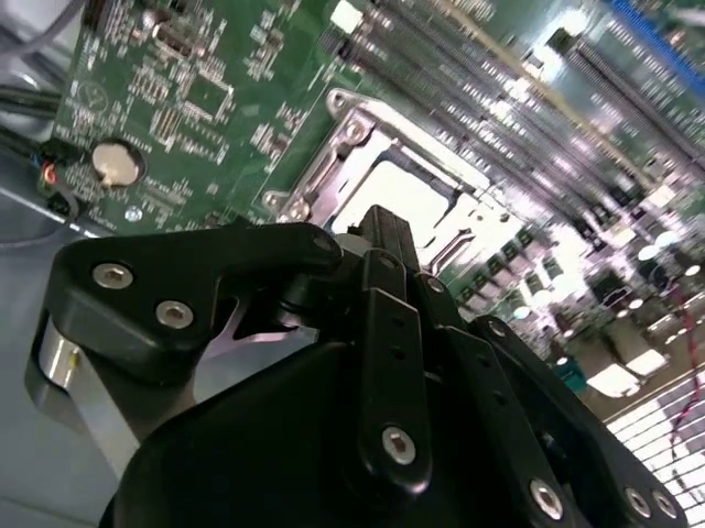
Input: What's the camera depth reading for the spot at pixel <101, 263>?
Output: 3.0 inches.
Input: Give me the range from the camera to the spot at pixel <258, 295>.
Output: 4.3 inches.
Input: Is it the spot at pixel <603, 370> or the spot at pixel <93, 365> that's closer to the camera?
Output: The spot at pixel <93, 365>.
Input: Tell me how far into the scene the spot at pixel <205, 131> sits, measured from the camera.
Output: 7.4 inches.
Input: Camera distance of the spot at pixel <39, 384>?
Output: 3.2 inches.
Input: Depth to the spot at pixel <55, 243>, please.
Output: 7.8 inches.
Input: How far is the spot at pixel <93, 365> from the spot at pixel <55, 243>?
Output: 6.3 inches.
